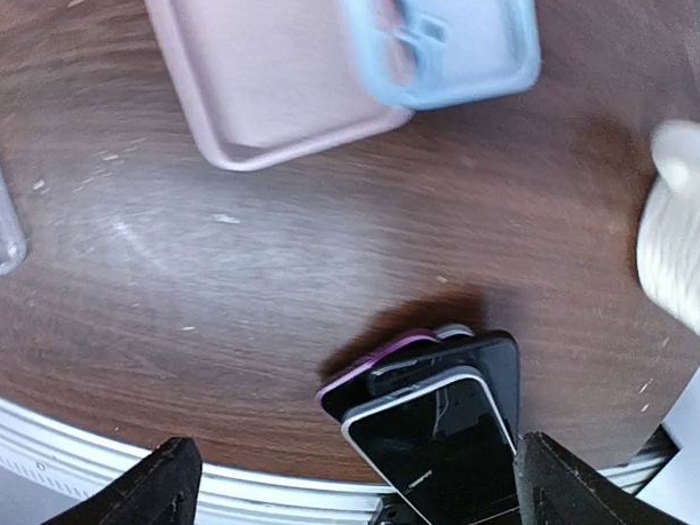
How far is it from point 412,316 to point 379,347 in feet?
0.08

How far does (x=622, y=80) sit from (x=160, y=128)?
20.9 cm

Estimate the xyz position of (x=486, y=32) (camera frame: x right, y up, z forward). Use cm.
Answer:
(4.6, 7.8, 11.0)

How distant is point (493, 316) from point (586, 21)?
0.15 metres

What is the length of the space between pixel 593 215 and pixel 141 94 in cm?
21.5

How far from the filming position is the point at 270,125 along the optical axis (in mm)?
127

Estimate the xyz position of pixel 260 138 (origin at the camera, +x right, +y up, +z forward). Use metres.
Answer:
(-0.032, 0.043, 0.129)

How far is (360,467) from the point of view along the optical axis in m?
0.24

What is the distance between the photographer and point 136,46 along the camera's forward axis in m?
0.12

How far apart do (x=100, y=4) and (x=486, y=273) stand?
0.21m

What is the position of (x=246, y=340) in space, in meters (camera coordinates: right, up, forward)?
(-0.052, -0.039, 0.187)

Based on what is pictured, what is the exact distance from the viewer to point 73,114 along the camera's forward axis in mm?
134

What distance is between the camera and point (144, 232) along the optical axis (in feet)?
0.52

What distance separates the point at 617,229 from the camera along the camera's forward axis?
0.17 metres

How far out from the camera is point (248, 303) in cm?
17.8

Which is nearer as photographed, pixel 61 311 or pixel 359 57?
pixel 359 57

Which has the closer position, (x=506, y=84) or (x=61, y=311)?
(x=506, y=84)

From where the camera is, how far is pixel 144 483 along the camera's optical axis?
0.07 meters

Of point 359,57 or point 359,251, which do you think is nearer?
point 359,57

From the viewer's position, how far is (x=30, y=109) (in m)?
0.13

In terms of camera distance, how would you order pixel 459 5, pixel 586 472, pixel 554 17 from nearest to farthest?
pixel 586 472
pixel 459 5
pixel 554 17

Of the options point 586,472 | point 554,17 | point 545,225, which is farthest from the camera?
point 545,225

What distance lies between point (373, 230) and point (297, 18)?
0.09 meters
